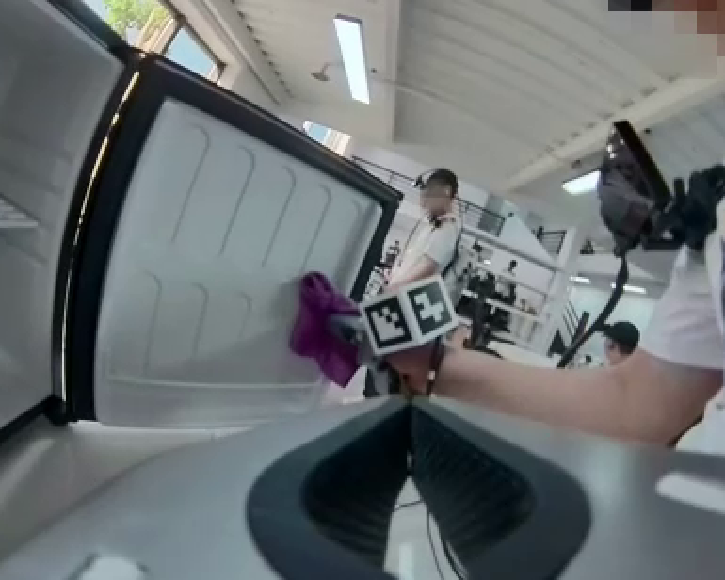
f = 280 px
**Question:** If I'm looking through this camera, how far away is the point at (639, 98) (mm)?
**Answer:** 1136 millimeters

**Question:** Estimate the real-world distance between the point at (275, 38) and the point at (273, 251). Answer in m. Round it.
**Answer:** 3.37 meters

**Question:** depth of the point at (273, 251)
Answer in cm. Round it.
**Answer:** 38 centimeters

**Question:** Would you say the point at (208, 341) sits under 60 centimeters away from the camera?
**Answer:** Yes

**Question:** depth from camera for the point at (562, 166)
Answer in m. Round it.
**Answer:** 2.37 meters

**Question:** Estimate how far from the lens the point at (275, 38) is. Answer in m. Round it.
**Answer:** 2.35 meters

